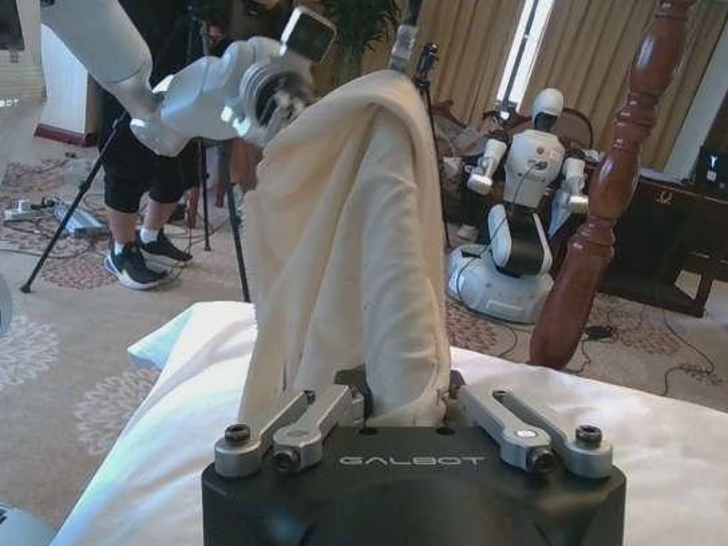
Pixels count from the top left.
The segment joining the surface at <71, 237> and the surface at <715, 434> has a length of 245.3cm.
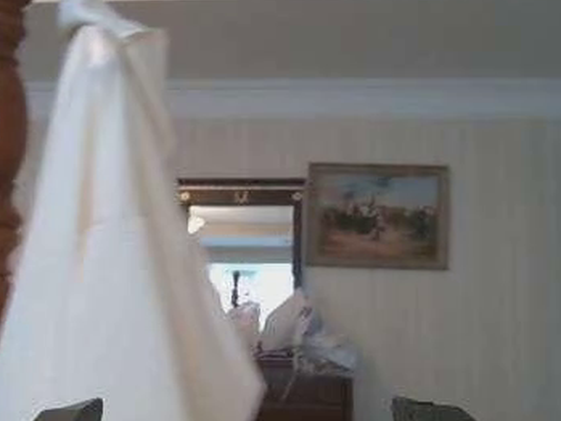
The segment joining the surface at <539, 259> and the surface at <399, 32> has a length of 152.0cm.
